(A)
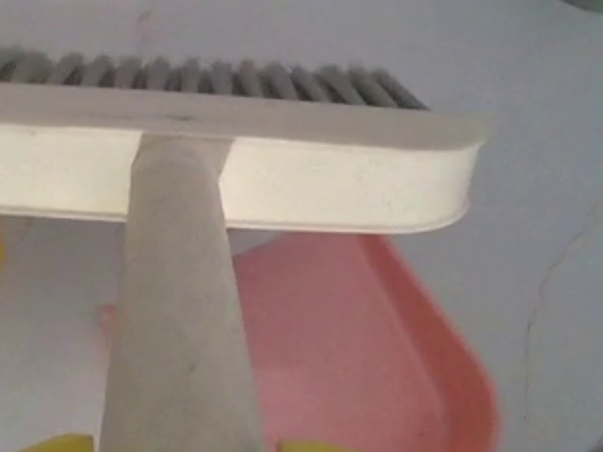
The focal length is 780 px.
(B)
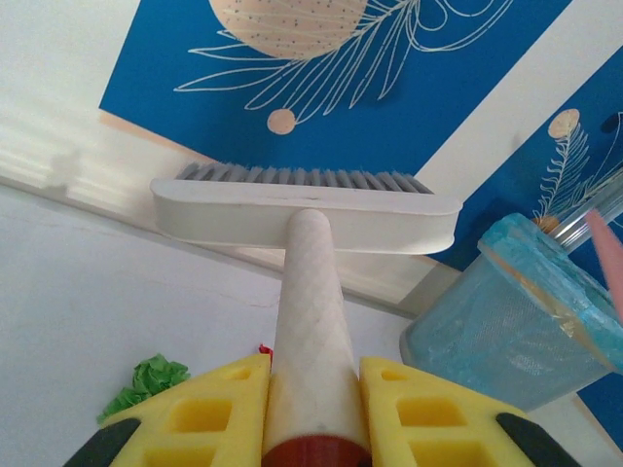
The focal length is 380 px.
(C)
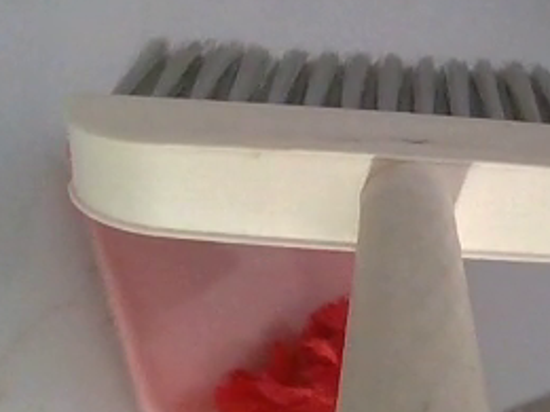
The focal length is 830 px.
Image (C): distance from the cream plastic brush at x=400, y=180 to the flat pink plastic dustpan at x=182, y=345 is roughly 17.3 cm
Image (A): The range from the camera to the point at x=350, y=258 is 38.7 cm.
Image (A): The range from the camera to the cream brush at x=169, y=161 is 16.3 cm.
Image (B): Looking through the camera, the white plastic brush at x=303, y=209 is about 17.7 cm away.
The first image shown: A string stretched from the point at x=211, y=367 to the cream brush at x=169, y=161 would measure 6.8 cm.
